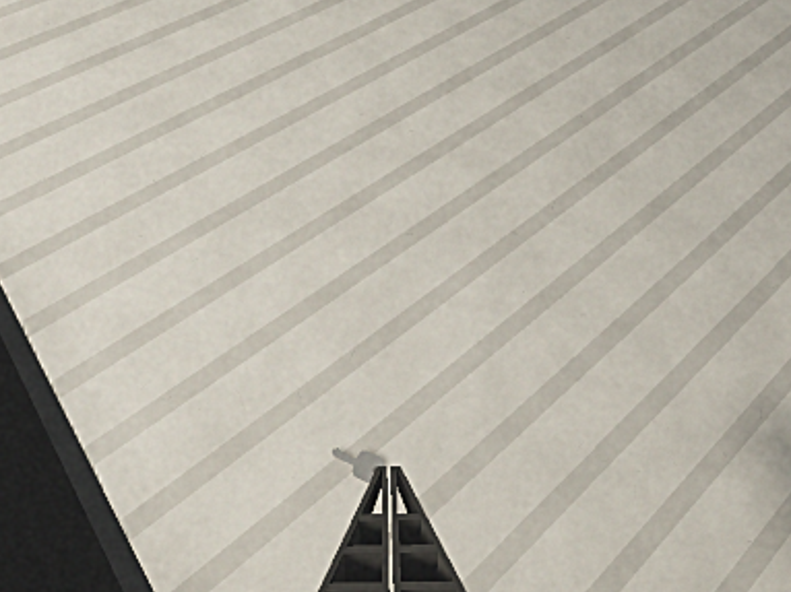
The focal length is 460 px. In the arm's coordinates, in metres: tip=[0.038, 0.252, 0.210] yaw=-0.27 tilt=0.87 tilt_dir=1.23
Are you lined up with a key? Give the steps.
Key: pixel (360, 463)
Where the gripper would land if it went straight down: (362, 463)
Error right in the image ≈ -0.001 m
Error up in the image ≈ 0.000 m
Image right, in the arm's axes = (cos(yaw), sin(yaw)) = (cos(-0.27), sin(-0.27)) = (0.964, -0.267)
Image up, in the arm's axes = (-sin(yaw), cos(yaw)) = (0.267, 0.964)
Move = error right × image right + error up × image up = -0.001 × (0.964, -0.267) + 0.000 × (0.267, 0.964) = (-0.001, 0.000) m
Target = tip + move = (0.038, 0.252) + (-0.001, 0.000) = (0.037, 0.252) m
Length of the move = √((-0.001)² + 0.000²) = 0.001 m
Lined up (within 0.02 m)? 0.001 < 0.02, so yes
